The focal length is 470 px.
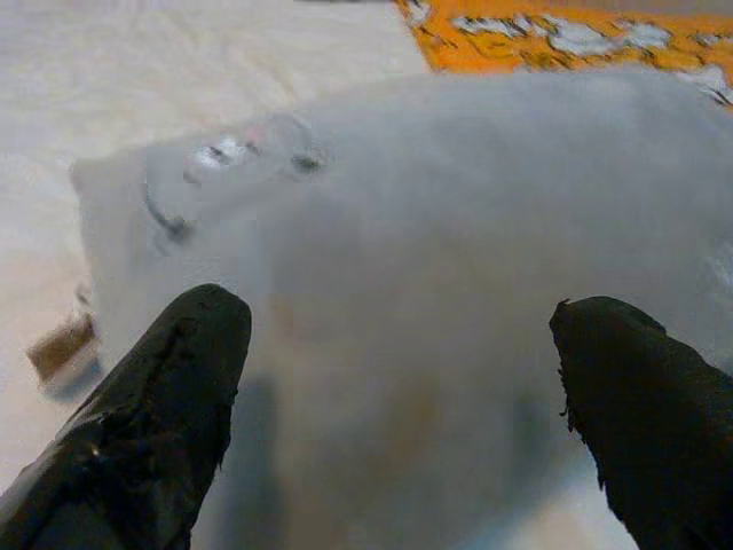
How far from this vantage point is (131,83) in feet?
1.823

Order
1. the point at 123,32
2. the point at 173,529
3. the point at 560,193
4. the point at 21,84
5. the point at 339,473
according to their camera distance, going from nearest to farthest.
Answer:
the point at 173,529, the point at 339,473, the point at 560,193, the point at 21,84, the point at 123,32

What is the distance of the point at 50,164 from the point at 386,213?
0.385 metres

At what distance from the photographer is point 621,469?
0.250ft

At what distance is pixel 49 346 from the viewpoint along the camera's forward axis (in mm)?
267

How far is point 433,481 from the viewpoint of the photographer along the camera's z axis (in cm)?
12.5

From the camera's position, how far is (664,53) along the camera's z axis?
31.47 inches

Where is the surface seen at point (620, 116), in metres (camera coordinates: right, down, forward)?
(0.118, -0.071, 0.214)

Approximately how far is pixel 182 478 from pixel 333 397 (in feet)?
0.217

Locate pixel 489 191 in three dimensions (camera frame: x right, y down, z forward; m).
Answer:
(0.047, -0.030, 0.176)

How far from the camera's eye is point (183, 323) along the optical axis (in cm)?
7.9

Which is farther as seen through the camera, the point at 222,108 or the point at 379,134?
the point at 222,108

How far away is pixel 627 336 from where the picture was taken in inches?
3.21

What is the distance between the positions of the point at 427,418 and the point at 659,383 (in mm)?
68

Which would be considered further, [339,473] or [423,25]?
[423,25]

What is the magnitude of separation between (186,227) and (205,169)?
0.035m

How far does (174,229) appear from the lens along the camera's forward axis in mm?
174

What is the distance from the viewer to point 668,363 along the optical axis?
0.237 feet

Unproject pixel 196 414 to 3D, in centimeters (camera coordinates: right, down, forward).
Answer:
(-2.6, 2.2, 7.2)

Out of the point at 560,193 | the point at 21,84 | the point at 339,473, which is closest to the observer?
the point at 339,473

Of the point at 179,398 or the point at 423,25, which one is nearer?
the point at 179,398

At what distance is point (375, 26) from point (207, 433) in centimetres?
84.7
